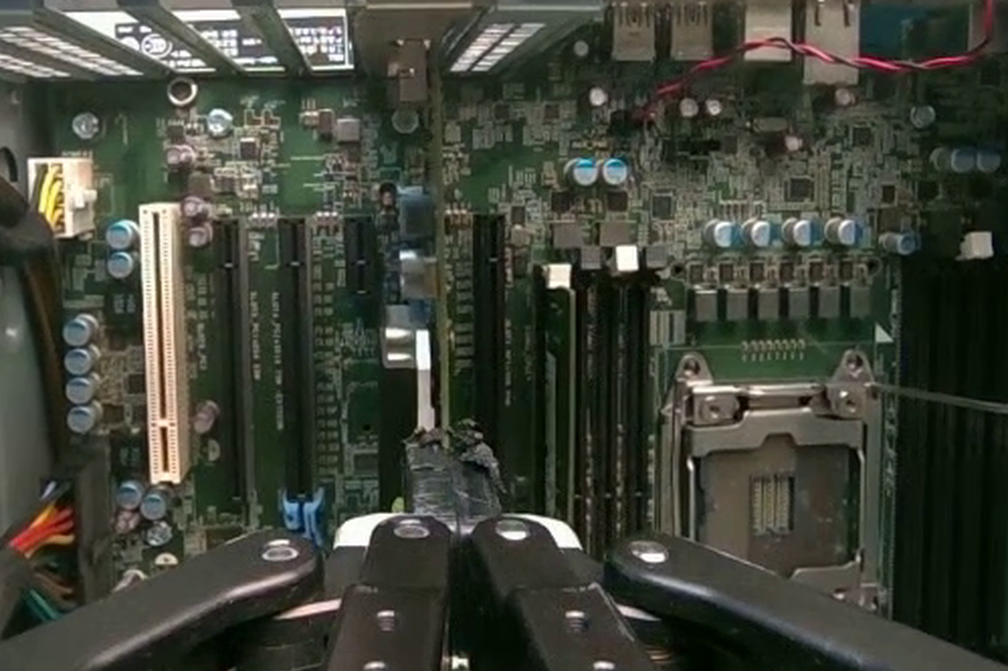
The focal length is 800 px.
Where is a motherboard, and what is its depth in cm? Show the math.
Location: (560, 263)
Edges: (69, 321), (899, 308)
Span in pixels = sqrt((899 - 69)^2 + (321 - 308)^2) = 830 px
Actual span: about 27.1 cm
Distance from the camera = focal length * actual span / span in pixels = 800 * 27.1 / 830 = 26.1 cm
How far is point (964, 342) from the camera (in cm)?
26.3
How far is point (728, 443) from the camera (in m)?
0.259
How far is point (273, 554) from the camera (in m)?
0.100
